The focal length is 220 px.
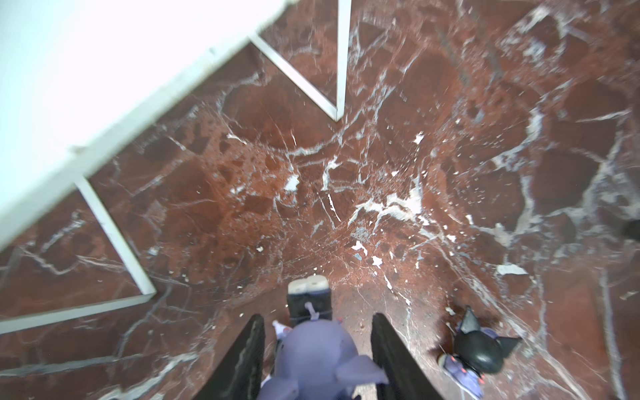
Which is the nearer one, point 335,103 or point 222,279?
point 222,279

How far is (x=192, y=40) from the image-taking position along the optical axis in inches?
4.42

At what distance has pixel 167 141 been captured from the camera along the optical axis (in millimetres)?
289

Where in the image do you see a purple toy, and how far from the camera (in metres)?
(315, 349), 0.085 metres

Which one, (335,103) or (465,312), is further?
(335,103)

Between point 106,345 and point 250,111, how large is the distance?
0.957ft

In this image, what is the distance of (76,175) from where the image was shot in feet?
0.35

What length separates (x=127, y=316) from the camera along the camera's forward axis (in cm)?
24.3

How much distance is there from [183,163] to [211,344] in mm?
197

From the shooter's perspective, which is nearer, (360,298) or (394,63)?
(360,298)

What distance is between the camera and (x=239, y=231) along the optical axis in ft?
0.84

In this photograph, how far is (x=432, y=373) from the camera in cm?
21.3

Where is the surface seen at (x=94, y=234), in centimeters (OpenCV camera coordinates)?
(-26.7, 4.0, 26.7)

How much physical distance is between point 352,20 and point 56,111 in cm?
33.2

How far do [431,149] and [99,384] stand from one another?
16.80 inches

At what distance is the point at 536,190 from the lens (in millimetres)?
244

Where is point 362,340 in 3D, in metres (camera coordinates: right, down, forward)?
(0.043, 0.131, 0.223)

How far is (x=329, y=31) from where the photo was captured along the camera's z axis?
0.31m
